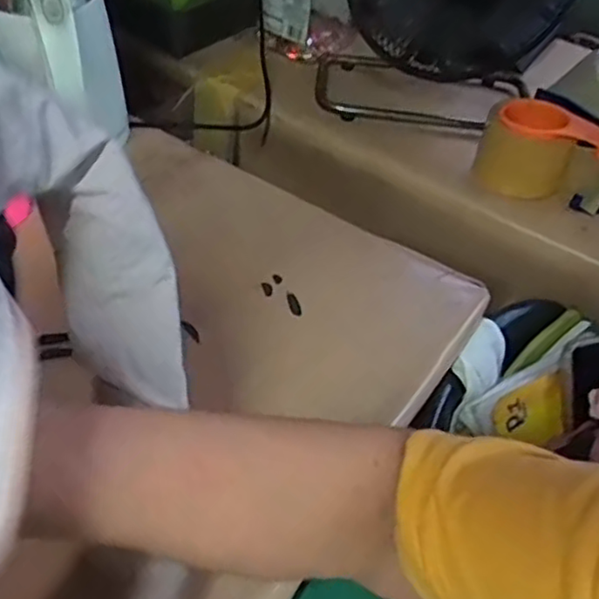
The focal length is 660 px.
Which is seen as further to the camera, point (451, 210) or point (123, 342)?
point (451, 210)

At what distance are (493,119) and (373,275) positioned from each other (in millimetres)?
275

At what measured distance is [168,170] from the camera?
0.73m

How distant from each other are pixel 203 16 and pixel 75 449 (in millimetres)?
815

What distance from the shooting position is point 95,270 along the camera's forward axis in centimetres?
30.3

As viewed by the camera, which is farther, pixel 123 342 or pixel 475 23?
pixel 475 23

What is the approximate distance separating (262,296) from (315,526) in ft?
1.12

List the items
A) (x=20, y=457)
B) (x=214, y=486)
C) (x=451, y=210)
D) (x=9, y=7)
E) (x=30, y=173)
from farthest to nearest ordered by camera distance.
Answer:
(x=451, y=210) → (x=9, y=7) → (x=214, y=486) → (x=30, y=173) → (x=20, y=457)

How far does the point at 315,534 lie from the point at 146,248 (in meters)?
0.15

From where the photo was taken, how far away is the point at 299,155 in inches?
35.46

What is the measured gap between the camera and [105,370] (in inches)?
12.60

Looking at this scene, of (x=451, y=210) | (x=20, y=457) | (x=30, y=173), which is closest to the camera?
(x=20, y=457)

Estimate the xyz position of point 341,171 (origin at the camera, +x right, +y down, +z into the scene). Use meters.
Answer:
(0.054, -0.171, 0.878)

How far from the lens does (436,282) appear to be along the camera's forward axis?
66.8 cm

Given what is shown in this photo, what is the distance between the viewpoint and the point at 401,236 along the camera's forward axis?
0.90 metres

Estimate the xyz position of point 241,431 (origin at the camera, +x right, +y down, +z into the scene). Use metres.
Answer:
(-0.027, 0.060, 0.304)

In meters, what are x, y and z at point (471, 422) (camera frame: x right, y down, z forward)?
(0.166, 0.119, 0.668)

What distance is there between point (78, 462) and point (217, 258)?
0.40m

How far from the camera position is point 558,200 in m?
0.80

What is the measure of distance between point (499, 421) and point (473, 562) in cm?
38.8

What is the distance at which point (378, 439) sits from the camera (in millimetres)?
332

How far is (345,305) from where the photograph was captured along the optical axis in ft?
2.08

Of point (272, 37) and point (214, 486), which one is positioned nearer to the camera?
point (214, 486)
